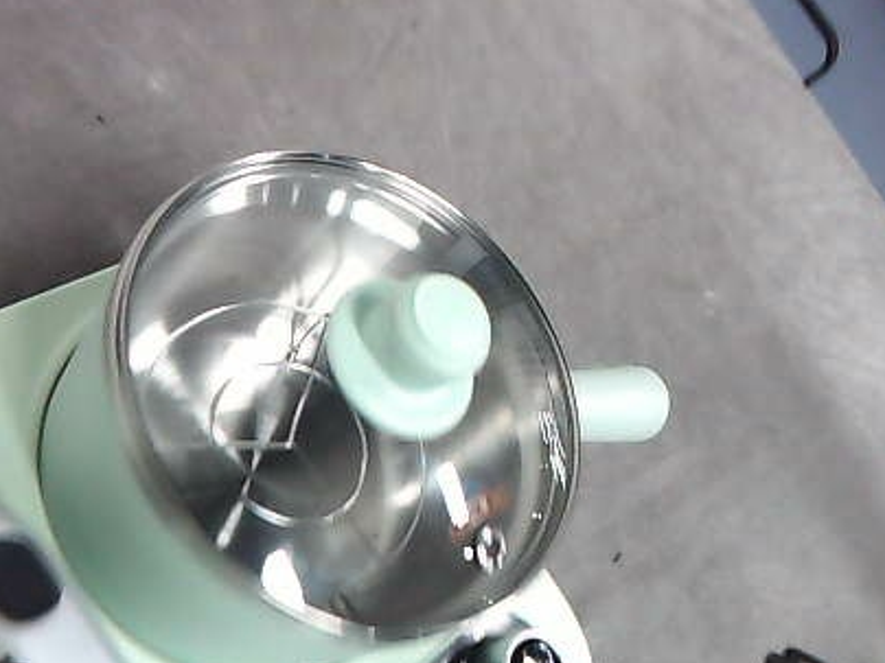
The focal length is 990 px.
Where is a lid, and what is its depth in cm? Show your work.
Pixel: (237, 403)
Edge pixels: (162, 210), (527, 575)
Size in pixels = sqrt((527 - 162)^2 + (575 - 210)^2) = 516 px
Physical size ≈ 15.4 cm
Depth = focal length * physical size / size in pixels = 990 * 15.4 / 516 = 29.5 cm
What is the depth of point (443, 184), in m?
0.56
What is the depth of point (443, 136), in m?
0.58
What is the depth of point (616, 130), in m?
0.67
